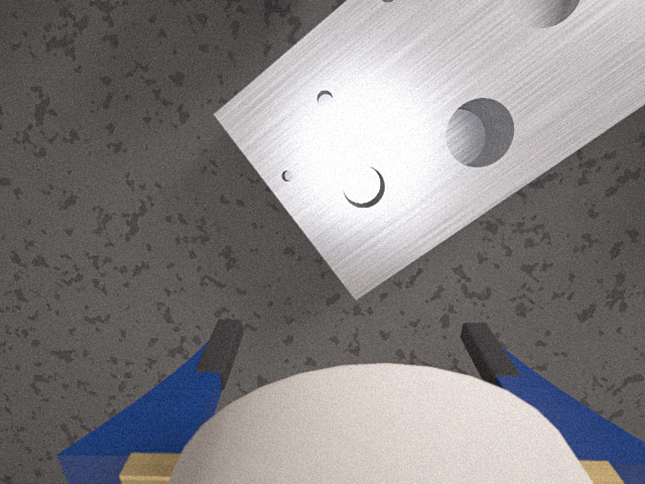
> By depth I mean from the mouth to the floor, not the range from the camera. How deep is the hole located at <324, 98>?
About 0.008 m.
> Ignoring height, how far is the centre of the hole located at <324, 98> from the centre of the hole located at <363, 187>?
About 0.038 m.
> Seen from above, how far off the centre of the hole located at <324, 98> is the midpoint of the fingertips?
About 0.085 m.
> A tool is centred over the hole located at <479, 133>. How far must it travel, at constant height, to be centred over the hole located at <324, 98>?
About 0.062 m.
